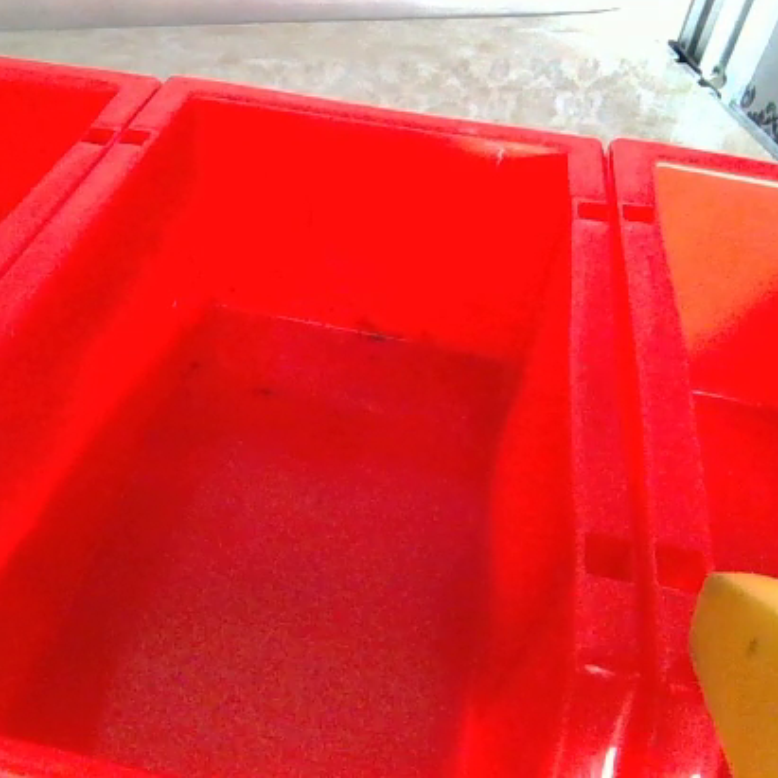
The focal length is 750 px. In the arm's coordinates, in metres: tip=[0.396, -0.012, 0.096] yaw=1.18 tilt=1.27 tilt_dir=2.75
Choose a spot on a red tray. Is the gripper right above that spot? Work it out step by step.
Red tray: at (260, 476)
Spot straight below the gripper: below the image
Gap right in the image ≈ -0.018 m
Gap up in the image ≈ 0.080 m
Image right, in the arm's axes = (cos(yaw), sin(yaw)) = (cos(1.18), sin(1.18)) = (0.381, 0.925)
Image up, in the arm's axes = (-sin(yaw), cos(yaw)) = (-0.925, 0.381)
Move = gap right · image right + gap up · image up = -0.018 · (0.381, 0.925) + 0.080 · (-0.925, 0.381) = (-0.081, 0.014) m
New position = tip + move = (0.396, -0.012) + (-0.081, 0.014) = (0.315, 0.002) m
Length of the move = √((-0.081)² + 0.014²) = 0.082 m
Lined up (within 0.02 m)? 0.082 ≥ 0.02, so no
